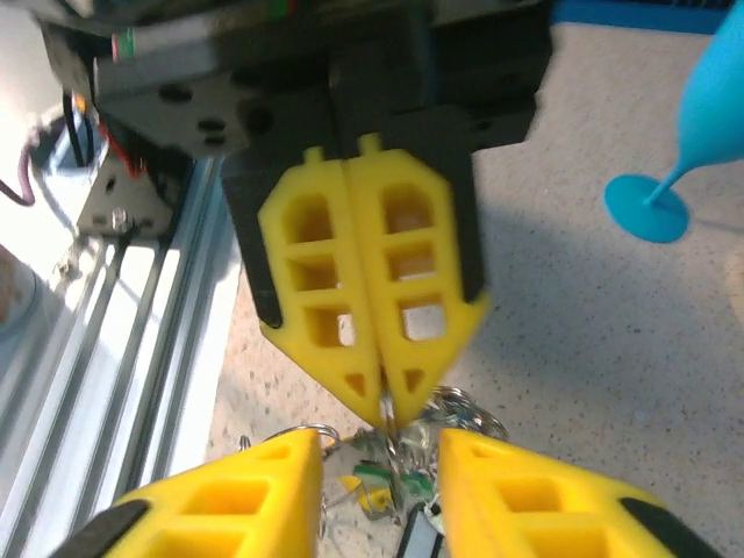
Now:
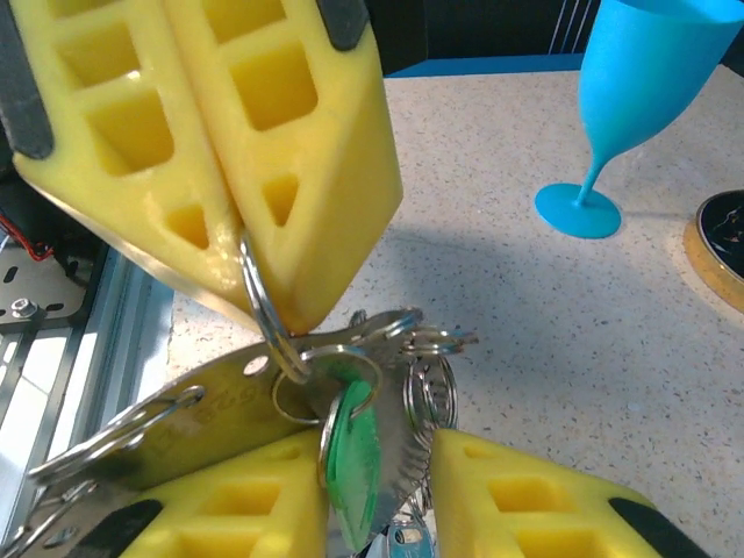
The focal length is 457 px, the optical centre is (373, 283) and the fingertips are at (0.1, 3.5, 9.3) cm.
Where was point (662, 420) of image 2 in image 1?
[661, 432]
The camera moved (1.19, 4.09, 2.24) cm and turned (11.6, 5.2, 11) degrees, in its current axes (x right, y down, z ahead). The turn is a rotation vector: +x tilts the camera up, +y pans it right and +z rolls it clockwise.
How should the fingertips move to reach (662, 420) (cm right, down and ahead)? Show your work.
Match in image 1: (661, 432)
Lens distortion: small
With the camera's turn undone = (661, 432) rotated by (-11.6, -5.2, -11) degrees = (657, 473)
Disparity in y = 473 - 420 = 53 px
Pixels from centre = 473 - 283 = 190 px
Depth = (focal length × move down - pixels from centre × move ahead) / disparity = (457 × 4.09 - 190 × 2.24) / 53 = (1869.13 - 425.6) / 53 = 1443.53 / 53 = 27.2 cm
Right of the camera ≈ 17.4 cm
Down from the camera ≈ 8.2 cm
From the fingertips = (right, down, depth) - fingertips = (17.4, 8.2, 27.2) - (0.1, 3.5, 9.3) = (17.3, 4.7, 17.9) cm
Is that point where the fingertips would close? no
